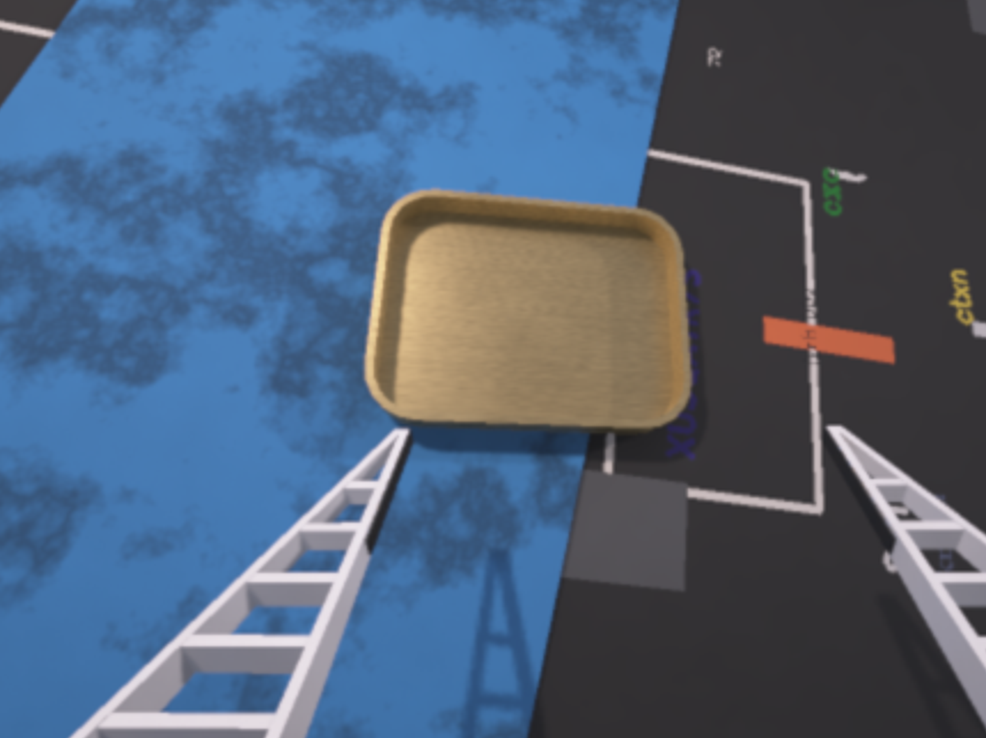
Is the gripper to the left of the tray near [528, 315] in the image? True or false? False.
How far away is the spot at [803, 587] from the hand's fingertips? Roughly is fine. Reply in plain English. Estimated at 11 cm.
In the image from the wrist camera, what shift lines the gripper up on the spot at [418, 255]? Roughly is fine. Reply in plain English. That's 7 cm to the left and 2 cm up.
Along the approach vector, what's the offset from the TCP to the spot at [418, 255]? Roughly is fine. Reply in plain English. Roughly 8 cm ahead of the tips.
